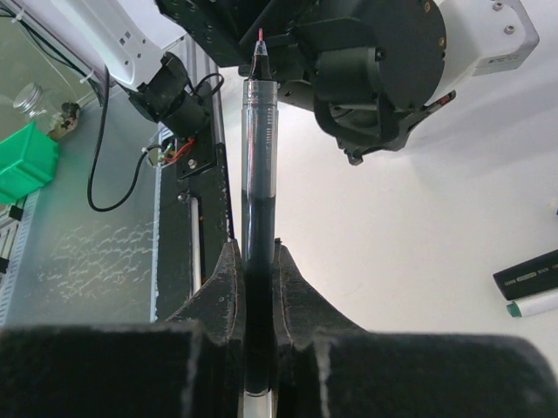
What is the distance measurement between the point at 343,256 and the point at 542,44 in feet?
1.017

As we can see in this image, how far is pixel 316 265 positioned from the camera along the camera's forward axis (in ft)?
1.343

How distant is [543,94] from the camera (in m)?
0.382

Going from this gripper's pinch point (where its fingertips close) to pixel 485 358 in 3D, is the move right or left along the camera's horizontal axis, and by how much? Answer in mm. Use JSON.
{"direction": "right", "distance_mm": 26}

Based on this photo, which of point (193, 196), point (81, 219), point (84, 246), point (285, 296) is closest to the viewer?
point (285, 296)

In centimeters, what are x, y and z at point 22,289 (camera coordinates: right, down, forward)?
(-45.7, 14.4, 64.6)

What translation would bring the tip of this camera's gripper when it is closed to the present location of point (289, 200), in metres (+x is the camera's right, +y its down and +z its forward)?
(0.020, -0.027, 0.318)

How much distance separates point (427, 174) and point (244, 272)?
0.337 metres

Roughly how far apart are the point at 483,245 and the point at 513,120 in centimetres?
13.9

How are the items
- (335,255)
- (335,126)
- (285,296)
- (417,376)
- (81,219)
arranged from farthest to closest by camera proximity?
(81,219) > (335,255) > (335,126) > (285,296) > (417,376)

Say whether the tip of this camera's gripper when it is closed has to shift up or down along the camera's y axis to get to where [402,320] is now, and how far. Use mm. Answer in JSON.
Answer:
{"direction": "down", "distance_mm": 85}

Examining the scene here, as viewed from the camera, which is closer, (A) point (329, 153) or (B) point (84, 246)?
(A) point (329, 153)

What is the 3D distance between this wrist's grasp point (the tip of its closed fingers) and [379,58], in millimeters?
107

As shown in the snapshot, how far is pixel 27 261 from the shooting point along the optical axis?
2.233 ft

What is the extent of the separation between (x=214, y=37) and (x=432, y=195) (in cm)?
27.3

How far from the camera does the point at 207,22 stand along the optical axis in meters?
0.201

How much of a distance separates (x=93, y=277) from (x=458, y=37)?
55.8 cm

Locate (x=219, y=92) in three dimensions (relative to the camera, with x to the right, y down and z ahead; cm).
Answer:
(-10.4, -20.2, 65.0)

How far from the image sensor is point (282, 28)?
0.686 feet

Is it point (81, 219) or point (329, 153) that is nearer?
point (329, 153)

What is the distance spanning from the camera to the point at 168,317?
0.463 m

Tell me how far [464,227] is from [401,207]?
0.207ft

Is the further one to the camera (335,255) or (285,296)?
(335,255)

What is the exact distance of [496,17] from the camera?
23.9 cm

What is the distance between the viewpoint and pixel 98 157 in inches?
28.96

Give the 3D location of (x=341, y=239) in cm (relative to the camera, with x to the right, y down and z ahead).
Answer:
(6.7, 3.3, 41.0)

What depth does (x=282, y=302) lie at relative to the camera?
9.0cm
